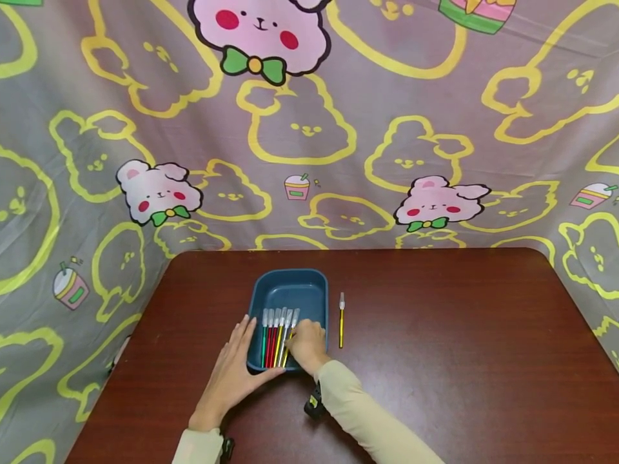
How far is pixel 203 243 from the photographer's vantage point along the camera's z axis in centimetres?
87.2

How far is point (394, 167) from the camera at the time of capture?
58.8 centimetres

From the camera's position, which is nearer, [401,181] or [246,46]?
[246,46]

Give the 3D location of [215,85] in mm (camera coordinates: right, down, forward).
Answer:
(-146, -256, 496)

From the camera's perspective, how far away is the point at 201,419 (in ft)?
1.589

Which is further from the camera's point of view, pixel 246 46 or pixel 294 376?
pixel 294 376

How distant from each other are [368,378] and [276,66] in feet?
2.079

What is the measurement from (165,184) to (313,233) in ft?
1.188

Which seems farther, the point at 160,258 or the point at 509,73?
the point at 160,258

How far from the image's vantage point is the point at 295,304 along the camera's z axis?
2.326ft

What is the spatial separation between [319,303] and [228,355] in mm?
222

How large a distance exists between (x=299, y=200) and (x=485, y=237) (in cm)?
48.2

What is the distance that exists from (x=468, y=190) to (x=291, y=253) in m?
0.482

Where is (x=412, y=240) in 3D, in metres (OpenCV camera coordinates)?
(0.269, 0.025, 0.767)

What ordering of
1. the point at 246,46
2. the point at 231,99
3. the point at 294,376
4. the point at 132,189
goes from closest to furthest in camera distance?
the point at 246,46
the point at 231,99
the point at 294,376
the point at 132,189

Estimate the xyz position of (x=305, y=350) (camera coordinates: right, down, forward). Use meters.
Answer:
(-0.006, 0.218, 0.504)

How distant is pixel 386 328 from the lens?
650 mm

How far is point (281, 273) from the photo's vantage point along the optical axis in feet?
2.336

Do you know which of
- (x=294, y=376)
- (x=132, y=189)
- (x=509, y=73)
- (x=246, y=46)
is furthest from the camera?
(x=132, y=189)

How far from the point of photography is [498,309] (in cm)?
65.7

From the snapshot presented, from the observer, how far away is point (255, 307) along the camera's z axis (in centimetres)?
69.4

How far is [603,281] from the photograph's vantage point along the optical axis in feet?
1.777

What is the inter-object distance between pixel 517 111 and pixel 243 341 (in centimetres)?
64.0
